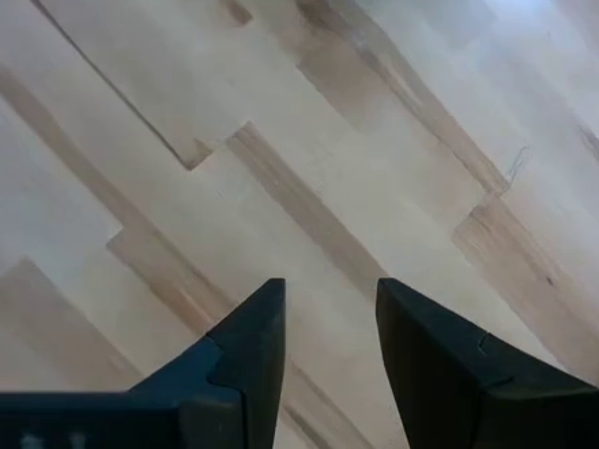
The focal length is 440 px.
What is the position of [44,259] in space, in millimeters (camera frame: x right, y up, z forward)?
(-127, -17, 219)

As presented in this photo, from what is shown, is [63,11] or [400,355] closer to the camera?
[400,355]

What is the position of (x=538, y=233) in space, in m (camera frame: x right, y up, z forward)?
(0.152, -0.006, 0.282)

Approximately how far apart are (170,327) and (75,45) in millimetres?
156

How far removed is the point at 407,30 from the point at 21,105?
0.224 m

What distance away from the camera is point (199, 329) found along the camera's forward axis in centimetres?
23.2

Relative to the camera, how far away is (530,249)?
279 millimetres

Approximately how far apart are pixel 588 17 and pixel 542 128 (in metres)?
0.095

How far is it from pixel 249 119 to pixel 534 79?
0.192m

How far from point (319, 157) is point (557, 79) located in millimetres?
178

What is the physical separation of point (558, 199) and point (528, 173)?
0.089 feet

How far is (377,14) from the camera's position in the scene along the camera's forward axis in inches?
10.75

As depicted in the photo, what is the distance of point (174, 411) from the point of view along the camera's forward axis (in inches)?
1.33

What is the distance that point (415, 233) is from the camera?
0.864ft

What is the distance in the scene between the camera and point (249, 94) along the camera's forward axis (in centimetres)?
25.0

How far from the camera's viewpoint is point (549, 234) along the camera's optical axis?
0.929 feet

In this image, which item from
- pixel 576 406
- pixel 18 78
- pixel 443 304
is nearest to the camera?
pixel 576 406

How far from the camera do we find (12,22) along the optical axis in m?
0.228

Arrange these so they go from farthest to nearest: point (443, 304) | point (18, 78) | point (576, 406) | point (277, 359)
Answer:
point (443, 304)
point (18, 78)
point (277, 359)
point (576, 406)

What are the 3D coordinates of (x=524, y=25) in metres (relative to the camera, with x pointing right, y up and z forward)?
(0.151, 0.134, 0.296)

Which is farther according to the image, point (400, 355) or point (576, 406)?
point (400, 355)

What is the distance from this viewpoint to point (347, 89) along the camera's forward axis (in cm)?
26.4

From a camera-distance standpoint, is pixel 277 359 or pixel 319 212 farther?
pixel 319 212
